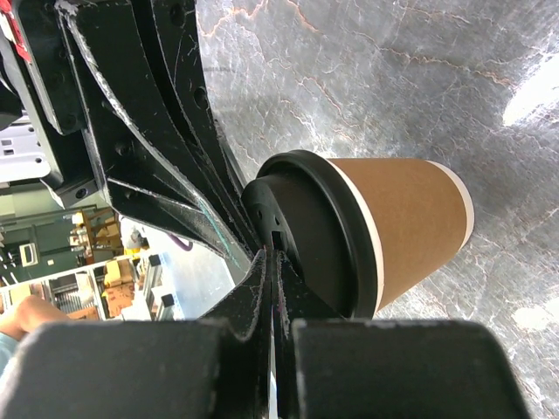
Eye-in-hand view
The surface at (406,258): more than 7 cm from the lens or not?
[A] Yes
[B] No
-> [A] Yes
Which has more distance from the camera: the surface at (198,52) or the surface at (469,49)?
[A] the surface at (469,49)
[B] the surface at (198,52)
-> [A] the surface at (469,49)
From the camera, how far is the surface at (169,155)?
[A] 29.4 cm
[B] 13.8 cm
-> [B] 13.8 cm
What's the length of the vector from the surface at (406,258) to the surface at (437,150)?
[A] 6.0 cm
[B] 4.3 cm
[C] 3.1 cm
[D] 8.4 cm
-> [D] 8.4 cm
Estimate the camera's range to the surface at (437,150).
[A] 36.9 cm
[B] 19.2 cm
-> [B] 19.2 cm
Depth reading at the surface at (442,46)?
[A] 11.2 cm
[B] 45.3 cm
[C] 28.4 cm
[D] 17.8 cm
-> [D] 17.8 cm
Camera distance of the surface at (57,275)?
[A] 119.3 cm
[B] 346.6 cm
[C] 203.4 cm
[D] 590.7 cm
-> [B] 346.6 cm
